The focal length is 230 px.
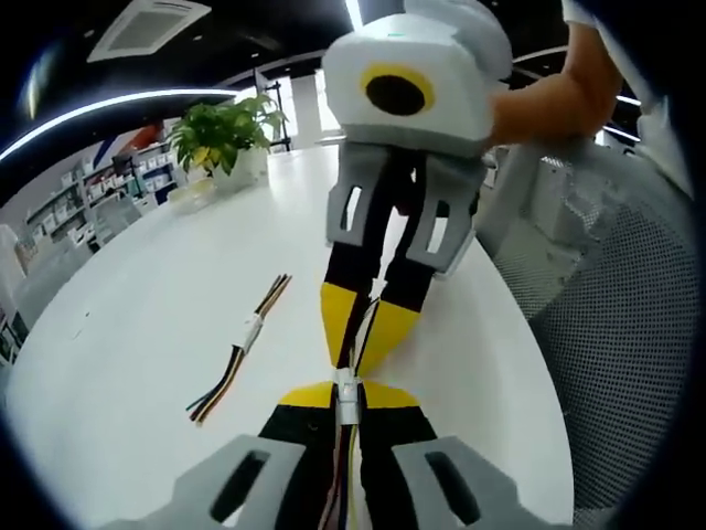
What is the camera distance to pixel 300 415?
0.228 ft

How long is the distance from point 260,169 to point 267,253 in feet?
1.61

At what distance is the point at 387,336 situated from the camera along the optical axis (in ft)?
0.38

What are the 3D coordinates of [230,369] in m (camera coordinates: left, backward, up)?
(0.086, -0.142, -0.068)

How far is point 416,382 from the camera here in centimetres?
12.9

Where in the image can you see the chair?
(629,331)

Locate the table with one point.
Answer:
(143, 363)

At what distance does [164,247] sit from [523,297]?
58.1 centimetres

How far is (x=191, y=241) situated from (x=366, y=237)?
0.38 m

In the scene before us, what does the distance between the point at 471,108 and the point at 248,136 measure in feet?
2.27

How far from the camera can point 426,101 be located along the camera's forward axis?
70 mm

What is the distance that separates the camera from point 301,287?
8.56 inches

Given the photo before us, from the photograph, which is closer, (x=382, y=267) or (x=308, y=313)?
(x=308, y=313)

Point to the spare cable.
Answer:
[237, 359]

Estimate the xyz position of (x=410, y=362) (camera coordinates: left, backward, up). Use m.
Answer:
(-0.040, -0.142, -0.058)

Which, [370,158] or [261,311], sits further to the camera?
[261,311]

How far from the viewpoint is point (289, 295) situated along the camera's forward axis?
0.21m

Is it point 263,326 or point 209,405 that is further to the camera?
point 263,326

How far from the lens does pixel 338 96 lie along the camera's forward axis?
8.2 cm

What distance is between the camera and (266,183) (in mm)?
647
